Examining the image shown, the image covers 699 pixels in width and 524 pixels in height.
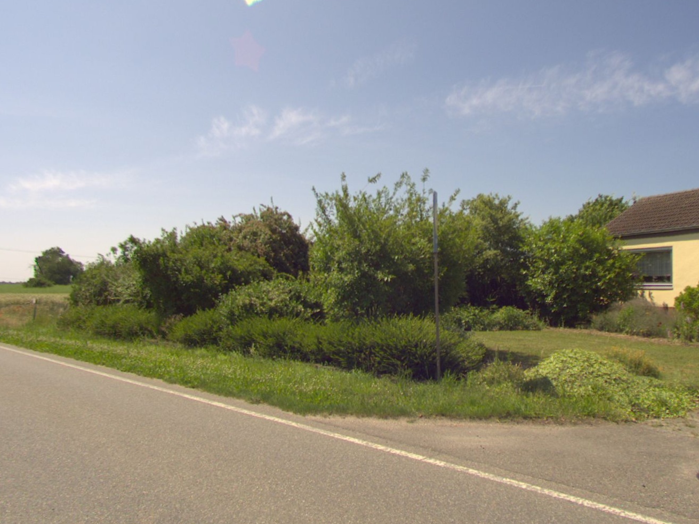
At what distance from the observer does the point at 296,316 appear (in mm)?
11339

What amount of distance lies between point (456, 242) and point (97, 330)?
10.9m

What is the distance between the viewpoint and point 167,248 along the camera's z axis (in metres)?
14.7

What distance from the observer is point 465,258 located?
10.8 metres

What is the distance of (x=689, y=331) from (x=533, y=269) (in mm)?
6041

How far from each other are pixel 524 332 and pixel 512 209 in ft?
30.8

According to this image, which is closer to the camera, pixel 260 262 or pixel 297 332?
pixel 297 332

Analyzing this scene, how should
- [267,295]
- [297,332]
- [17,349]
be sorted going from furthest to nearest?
[17,349], [267,295], [297,332]

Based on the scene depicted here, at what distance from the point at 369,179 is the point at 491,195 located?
46.7 feet

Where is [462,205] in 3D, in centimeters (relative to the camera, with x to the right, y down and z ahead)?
(218, -106, 1022)

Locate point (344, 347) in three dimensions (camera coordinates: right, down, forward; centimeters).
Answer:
(-9, 137, 875)

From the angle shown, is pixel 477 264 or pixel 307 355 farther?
pixel 477 264

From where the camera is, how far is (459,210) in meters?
10.1

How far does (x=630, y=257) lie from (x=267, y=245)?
42.0 ft

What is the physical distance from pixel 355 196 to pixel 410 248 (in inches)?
56.4

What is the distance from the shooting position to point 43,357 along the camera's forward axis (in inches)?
472

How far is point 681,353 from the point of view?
38.2 ft

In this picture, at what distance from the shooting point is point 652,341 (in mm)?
14473

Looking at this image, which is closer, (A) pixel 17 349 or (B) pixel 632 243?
(A) pixel 17 349

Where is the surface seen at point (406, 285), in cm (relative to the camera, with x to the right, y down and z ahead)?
(107, 43, 1002)

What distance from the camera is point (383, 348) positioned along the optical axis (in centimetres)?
823

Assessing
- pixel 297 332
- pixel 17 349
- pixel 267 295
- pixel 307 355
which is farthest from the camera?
pixel 17 349

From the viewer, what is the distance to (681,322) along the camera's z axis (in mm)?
14511
